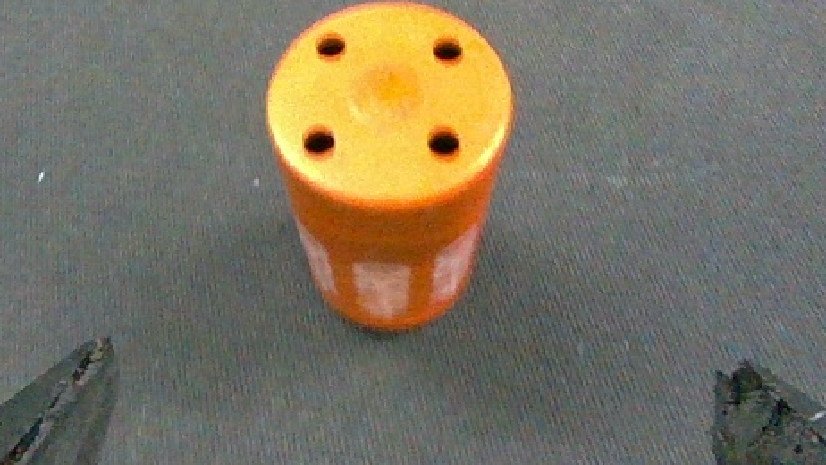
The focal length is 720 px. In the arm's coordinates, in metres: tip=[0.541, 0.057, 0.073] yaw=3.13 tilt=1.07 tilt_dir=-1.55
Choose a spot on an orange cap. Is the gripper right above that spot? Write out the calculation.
Orange cap: pixel (390, 158)
Going straight down, the gripper lands at: (404, 444)
Gap right in the picture ≈ -0.002 m
Gap up in the picture ≈ 0.031 m
Picture right, in the arm's axes = (cos(yaw), sin(yaw)) = (cos(3.13), sin(3.13)) = (-1.000, 0.012)
Picture up, in the arm's axes = (-sin(yaw), cos(yaw)) = (-0.012, -1.000)
Move = gap right × picture right + gap up × picture up = -0.002 × (-1.000, 0.012) + 0.031 × (-0.012, -1.000) = (0.002, -0.031) m
Target = tip + move = (0.541, 0.057) + (0.002, -0.031) = (0.543, 0.026) m
Length of the move = √(0.002² + (-0.031)²) = 0.031 m
Lined up (within 0.02 m)? 0.031 ≥ 0.02, so no
